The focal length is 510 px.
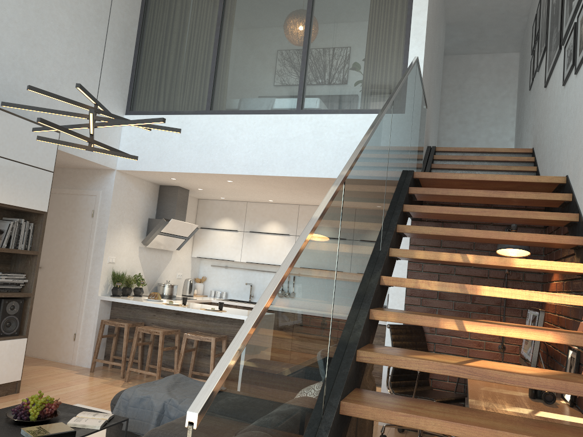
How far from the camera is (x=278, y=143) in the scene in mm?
5618

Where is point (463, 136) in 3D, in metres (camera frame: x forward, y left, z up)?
(8.99, -3.04, 1.45)

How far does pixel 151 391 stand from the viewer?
3.56m

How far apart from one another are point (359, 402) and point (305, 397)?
0.41m

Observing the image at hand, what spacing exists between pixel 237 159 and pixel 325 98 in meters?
1.19

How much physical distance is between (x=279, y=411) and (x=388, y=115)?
2.01 m

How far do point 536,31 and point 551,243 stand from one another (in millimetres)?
4401

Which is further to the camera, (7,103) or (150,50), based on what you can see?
(150,50)

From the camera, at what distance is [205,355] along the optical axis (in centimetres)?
579

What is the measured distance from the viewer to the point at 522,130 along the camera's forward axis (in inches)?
294

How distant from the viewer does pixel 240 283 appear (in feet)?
26.7

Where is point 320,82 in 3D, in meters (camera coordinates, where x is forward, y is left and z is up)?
(5.61, -0.32, 1.51)

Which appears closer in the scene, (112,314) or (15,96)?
(15,96)

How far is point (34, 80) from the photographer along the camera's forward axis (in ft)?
16.5

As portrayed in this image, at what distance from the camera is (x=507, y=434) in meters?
1.82

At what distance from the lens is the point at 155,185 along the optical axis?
7.07 metres

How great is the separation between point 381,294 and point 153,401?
5.80 ft

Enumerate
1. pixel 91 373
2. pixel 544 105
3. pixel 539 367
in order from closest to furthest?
1. pixel 539 367
2. pixel 544 105
3. pixel 91 373

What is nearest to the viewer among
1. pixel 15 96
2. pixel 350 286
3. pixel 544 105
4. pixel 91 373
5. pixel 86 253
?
pixel 350 286

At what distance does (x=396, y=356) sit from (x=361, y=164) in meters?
0.87

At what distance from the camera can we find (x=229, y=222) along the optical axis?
7995mm

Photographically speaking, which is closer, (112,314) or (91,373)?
(91,373)

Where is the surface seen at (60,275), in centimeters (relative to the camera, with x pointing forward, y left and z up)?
(632, 287, -71)
